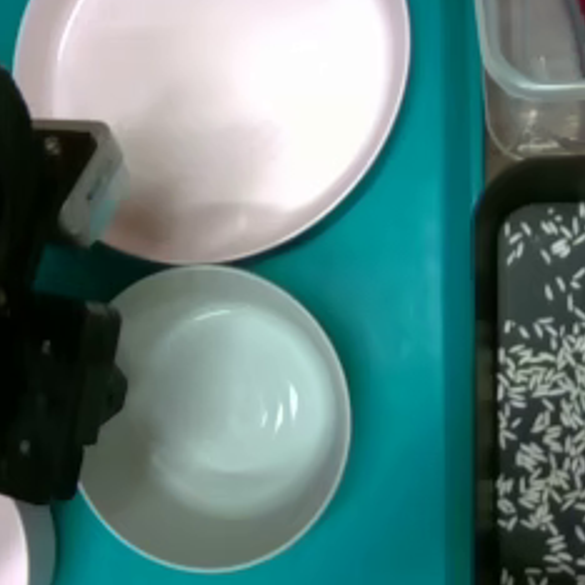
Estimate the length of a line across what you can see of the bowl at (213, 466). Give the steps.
Physical span ≈ 13.1 cm
Edge pixels: (195, 572), (248, 274)
Apparent span = √((248 - 195)² + (572 - 274)²) = 303 px
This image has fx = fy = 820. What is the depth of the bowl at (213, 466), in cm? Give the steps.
Distance = focal length · physical span / apparent span = 820 · 13.1 / 303 = 35.5 cm
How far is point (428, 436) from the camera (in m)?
0.34
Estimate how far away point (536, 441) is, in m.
0.33
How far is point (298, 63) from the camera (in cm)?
36.7
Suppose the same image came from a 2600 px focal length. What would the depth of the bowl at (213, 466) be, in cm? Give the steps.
Distance = focal length · physical span / apparent span = 2600 · 13.1 / 303 = 112.4 cm
